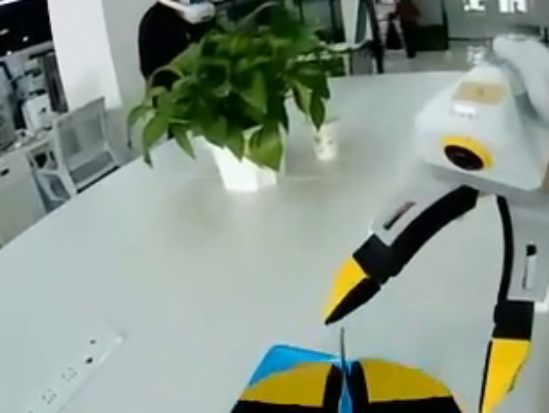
what is distance of the spot at 367,85 to the camera
A: 55.6 centimetres B: 235.5 centimetres C: 145.5 centimetres D: 89.9 centimetres
C
Please give distance of the spot at 119,41 from the spot at 126,167.
A: 219.7 centimetres B: 82.6 centimetres C: 358.4 centimetres D: 134.7 centimetres
A
Tell me the distance from the camera to the spot at 247,117.
A: 60.4 centimetres B: 120.1 centimetres
A
How far is the spot at 126,167 from me, looking through this camera?
A: 342.2 centimetres B: 111.7 centimetres C: 63.8 centimetres D: 195.5 centimetres
B
